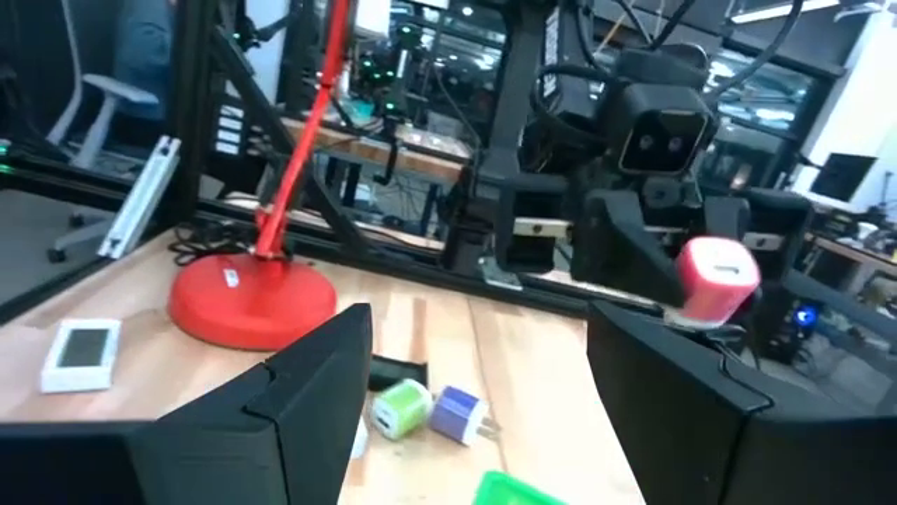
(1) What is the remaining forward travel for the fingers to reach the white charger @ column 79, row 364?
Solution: 15.3 cm
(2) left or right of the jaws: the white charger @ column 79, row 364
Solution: left
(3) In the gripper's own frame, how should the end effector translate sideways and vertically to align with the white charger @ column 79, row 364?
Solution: 25.0 cm to the left, 11.9 cm down
